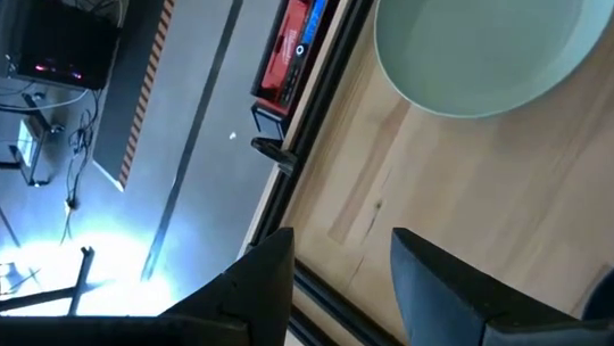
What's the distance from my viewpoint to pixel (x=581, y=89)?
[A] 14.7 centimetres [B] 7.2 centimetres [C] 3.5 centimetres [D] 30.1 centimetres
D
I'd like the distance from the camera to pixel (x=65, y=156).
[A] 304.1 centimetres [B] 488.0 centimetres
A
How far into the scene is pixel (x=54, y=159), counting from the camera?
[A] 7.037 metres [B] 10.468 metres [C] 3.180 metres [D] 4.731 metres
C
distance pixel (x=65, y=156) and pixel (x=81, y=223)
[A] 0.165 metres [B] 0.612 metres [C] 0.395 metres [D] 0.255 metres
B
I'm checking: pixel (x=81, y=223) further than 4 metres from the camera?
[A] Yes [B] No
B
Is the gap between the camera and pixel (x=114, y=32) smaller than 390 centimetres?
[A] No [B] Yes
B
